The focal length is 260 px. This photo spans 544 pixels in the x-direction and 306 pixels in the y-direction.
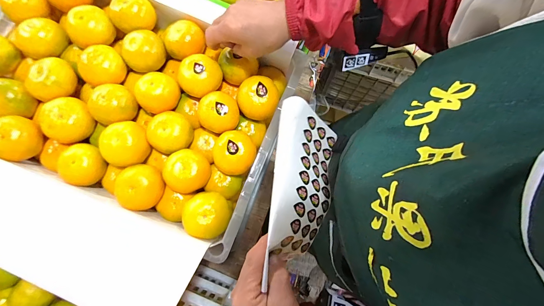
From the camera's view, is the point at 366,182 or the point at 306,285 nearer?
the point at 366,182

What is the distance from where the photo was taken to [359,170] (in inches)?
10.17

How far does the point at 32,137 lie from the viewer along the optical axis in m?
0.393

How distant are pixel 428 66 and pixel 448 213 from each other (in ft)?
0.596

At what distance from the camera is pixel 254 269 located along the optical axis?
0.878 ft

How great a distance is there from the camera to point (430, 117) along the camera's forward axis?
0.768 ft

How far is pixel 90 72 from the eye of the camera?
0.401 m

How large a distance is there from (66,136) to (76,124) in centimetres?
2.3

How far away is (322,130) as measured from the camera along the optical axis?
1.221 ft

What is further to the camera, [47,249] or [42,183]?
[42,183]

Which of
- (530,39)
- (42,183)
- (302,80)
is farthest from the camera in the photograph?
(302,80)

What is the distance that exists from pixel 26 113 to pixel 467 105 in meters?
0.575

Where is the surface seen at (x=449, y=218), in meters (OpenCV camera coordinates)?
(0.114, 0.042, 0.165)

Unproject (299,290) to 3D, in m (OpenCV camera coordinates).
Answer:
(0.128, 0.646, 1.209)

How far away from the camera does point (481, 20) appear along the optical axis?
23.4 centimetres

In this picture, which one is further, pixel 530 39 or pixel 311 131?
pixel 311 131

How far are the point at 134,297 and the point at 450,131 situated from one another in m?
0.351

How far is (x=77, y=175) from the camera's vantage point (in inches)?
14.91

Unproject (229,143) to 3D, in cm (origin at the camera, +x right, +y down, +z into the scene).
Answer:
(-6.4, -1.4, 38.6)

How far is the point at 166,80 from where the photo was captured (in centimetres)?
40.5

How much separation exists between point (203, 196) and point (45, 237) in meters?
0.182

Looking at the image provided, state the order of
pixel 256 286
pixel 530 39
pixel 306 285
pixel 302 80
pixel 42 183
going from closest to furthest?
1. pixel 530 39
2. pixel 256 286
3. pixel 42 183
4. pixel 302 80
5. pixel 306 285

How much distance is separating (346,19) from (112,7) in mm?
373
